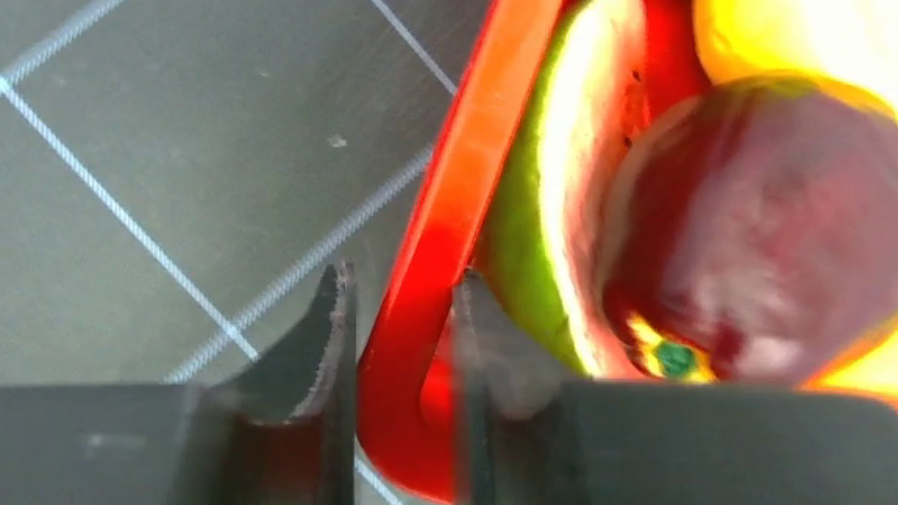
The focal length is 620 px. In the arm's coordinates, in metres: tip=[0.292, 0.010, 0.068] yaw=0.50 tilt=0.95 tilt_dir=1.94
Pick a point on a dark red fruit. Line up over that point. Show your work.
Dark red fruit: at (762, 225)
Where the gripper would land: (407, 288)
Offset right in the picture ≈ 0.074 m
Offset up in the picture ≈ 0.014 m
Picture right, in the arm's axes = (cos(yaw), sin(yaw)) = (cos(0.50), sin(0.50)) = (0.878, 0.479)
Picture up, in the arm's axes = (-sin(yaw), cos(yaw)) = (-0.479, 0.878)
Move = offset right × picture right + offset up × picture up = 0.074 × (0.878, 0.479) + 0.014 × (-0.479, 0.878) = (0.058, 0.048) m
Target = tip + move = (0.292, 0.010) + (0.058, 0.048) = (0.350, 0.058) m
Distance to move = √(0.058² + 0.048²) = 0.075 m
Lined up already (within 0.02 m)? 0.075 ≥ 0.02, so no
